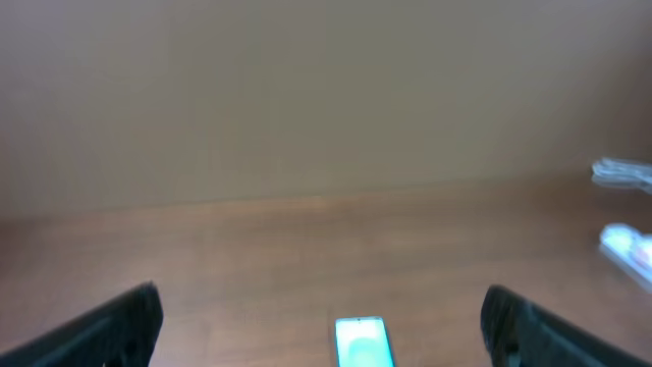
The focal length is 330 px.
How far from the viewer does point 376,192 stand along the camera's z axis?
723 mm

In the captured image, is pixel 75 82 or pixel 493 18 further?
pixel 493 18

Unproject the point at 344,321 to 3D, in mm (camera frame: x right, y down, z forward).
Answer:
(26, 194, 465)

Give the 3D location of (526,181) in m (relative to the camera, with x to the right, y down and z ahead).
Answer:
(0.467, -0.005, 0.767)

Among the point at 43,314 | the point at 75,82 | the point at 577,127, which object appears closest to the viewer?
the point at 43,314

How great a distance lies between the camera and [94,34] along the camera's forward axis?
1.572 ft

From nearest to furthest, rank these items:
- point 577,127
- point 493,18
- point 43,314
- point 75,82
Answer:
point 43,314 < point 75,82 < point 493,18 < point 577,127

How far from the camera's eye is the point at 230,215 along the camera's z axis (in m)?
0.65

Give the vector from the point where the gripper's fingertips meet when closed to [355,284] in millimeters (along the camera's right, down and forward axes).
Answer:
(45, 124, 422)

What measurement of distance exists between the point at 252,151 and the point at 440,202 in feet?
1.32

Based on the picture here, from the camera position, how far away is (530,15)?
570mm

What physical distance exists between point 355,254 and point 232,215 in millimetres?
253

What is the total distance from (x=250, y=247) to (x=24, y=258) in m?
0.37

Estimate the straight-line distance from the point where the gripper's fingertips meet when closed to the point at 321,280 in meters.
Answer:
0.44

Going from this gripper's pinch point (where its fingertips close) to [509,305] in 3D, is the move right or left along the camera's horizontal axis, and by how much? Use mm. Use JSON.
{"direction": "right", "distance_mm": 48}

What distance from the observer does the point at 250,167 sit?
652 mm

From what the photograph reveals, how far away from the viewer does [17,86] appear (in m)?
0.50

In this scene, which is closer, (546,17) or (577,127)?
(546,17)

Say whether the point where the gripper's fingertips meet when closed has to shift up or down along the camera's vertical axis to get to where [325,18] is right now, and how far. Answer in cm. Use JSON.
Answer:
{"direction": "up", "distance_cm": 29.5}

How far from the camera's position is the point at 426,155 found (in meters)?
0.70

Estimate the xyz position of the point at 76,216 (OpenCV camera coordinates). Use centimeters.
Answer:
(-48.6, 6.3, 63.5)

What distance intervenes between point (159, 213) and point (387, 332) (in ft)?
1.57

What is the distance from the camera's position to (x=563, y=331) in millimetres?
67

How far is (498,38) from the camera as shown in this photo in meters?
0.58

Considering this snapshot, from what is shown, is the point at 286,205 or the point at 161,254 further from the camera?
the point at 286,205

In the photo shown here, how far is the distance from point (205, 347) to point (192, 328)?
3.7cm

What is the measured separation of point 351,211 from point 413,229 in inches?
4.87
